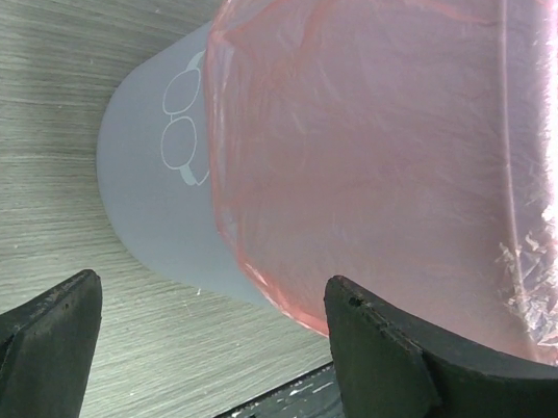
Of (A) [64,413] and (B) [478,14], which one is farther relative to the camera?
(B) [478,14]

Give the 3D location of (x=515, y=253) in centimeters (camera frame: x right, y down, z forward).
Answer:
(6.9, 1.3, 14.2)

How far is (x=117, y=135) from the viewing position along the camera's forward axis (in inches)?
11.41

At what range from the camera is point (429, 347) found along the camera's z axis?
0.086m

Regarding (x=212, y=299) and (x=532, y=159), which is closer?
(x=532, y=159)

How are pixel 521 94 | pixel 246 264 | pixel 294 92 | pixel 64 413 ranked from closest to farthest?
pixel 64 413
pixel 521 94
pixel 294 92
pixel 246 264

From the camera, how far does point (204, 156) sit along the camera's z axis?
9.04 inches

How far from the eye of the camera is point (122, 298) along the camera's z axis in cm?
32.0

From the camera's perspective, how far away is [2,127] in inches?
10.14

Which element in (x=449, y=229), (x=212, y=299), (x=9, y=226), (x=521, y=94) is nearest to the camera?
(x=521, y=94)

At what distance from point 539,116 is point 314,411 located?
0.450m

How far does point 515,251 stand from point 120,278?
0.852ft

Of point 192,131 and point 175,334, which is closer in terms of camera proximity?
point 192,131

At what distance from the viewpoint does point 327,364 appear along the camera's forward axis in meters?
0.527

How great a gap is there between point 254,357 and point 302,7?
33.8 centimetres

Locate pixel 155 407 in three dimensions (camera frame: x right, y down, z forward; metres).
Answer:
(-0.098, 0.157, 0.340)

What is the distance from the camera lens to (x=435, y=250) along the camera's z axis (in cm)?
15.7

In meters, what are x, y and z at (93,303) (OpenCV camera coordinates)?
(-0.058, 0.029, 0.132)

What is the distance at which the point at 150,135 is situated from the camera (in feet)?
0.865

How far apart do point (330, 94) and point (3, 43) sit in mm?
217

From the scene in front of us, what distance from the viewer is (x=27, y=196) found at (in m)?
0.268

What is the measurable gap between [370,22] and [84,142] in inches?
8.60
